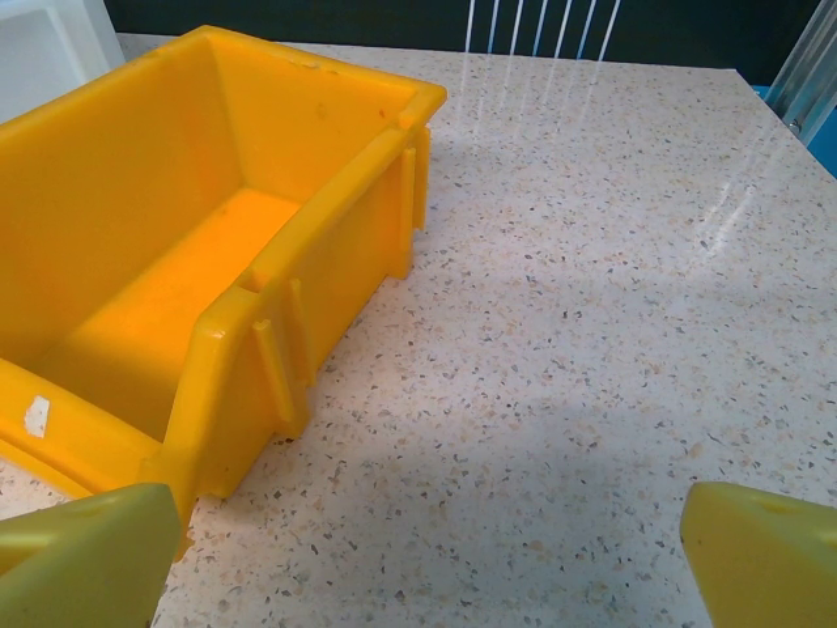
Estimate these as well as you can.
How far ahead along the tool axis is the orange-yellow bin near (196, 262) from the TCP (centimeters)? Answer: Approximately 15.5 cm.
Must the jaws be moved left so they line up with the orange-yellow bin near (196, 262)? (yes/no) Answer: Yes.
